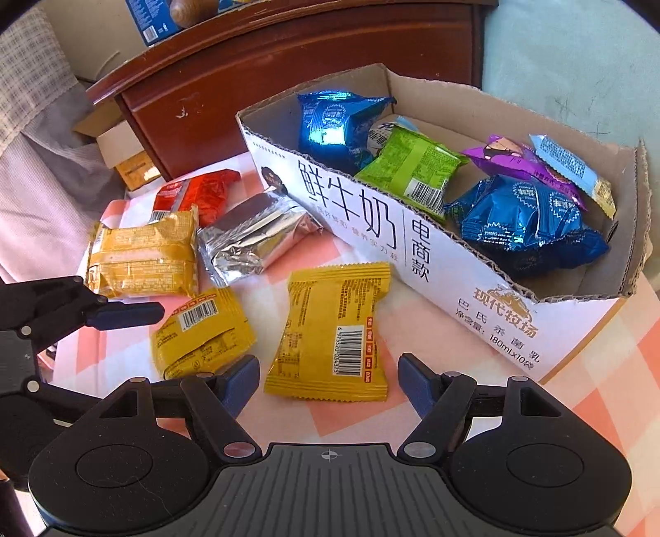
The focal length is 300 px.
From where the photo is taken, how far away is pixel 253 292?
0.216 metres

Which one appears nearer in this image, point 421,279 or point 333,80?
point 421,279

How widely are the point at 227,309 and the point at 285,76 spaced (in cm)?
26.0

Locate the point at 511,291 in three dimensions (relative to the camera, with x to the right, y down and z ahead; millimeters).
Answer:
(76, 2, 114)

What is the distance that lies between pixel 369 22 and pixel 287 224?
24.6 cm

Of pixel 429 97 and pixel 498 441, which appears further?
pixel 429 97

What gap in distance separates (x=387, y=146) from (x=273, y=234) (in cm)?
10.7

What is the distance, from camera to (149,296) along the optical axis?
0.231 metres

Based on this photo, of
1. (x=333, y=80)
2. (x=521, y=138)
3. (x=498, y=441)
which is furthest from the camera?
(x=333, y=80)

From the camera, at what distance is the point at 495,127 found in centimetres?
23.7

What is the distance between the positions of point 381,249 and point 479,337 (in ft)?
0.259

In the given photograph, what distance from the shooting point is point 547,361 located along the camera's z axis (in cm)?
11.8

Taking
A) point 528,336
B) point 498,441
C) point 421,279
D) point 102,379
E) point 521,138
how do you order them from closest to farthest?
point 498,441, point 528,336, point 421,279, point 102,379, point 521,138

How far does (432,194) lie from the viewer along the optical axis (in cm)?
19.7

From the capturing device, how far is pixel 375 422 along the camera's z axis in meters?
0.153

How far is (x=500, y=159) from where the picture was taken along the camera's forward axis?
16.4 centimetres

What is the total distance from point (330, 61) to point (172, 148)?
21.5cm

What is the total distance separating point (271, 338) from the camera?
193 mm

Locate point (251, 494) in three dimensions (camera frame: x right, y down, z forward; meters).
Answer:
(-0.014, 0.036, 0.044)

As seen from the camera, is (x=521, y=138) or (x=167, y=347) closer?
(x=167, y=347)

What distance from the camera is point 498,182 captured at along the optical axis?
13.5cm

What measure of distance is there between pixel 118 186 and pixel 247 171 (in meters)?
0.369

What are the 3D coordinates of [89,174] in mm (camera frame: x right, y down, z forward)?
(-432, -200, 400)
